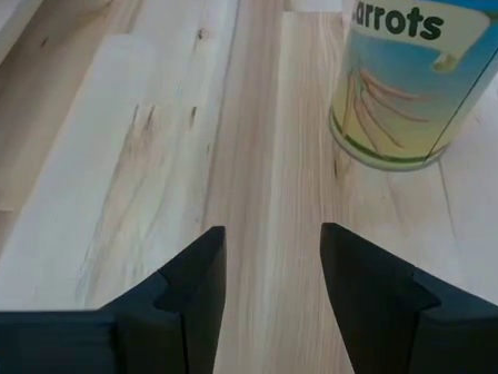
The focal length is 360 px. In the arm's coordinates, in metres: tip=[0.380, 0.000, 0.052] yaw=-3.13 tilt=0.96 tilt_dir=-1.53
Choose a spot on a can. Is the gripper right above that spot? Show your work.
Can: pixel (439, 27)
Going straight down, the gripper lands at: (270, 299)
Offset right in the image ≈ 0.061 m
Offset up in the image ≈ 0.065 m
Image right, in the arm's axes = (cos(yaw), sin(yaw)) = (cos(-3.13), sin(-3.13)) = (-1.000, -0.012)
Image up, in the arm's axes = (-sin(yaw), cos(yaw)) = (0.012, -1.000)
Move = offset right × image right + offset up × image up = 0.061 × (-1.000, -0.012) + 0.065 × (0.012, -1.000) = (-0.060, -0.066) m
Goal = tip + move = (0.380, 0.000) + (-0.060, -0.066) = (0.320, -0.066) m
Length of the move = √((-0.060)² + (-0.066)²) = 0.089 m
Lined up (within 0.02 m)? 0.089 ≥ 0.02, so no
